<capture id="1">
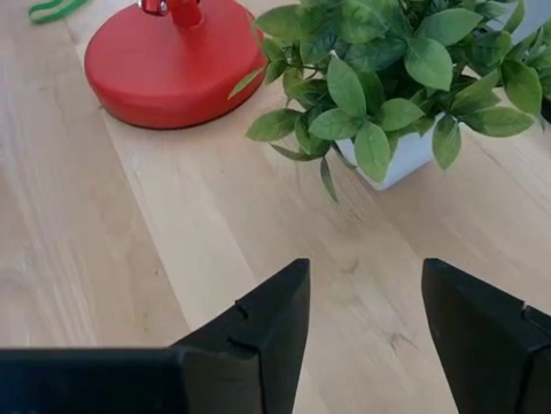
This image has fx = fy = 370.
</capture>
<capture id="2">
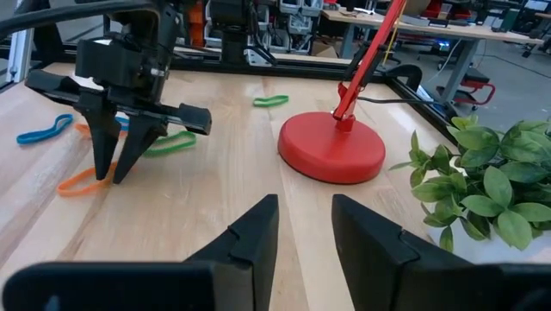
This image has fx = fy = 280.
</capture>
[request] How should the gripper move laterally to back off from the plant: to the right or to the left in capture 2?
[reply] Left.
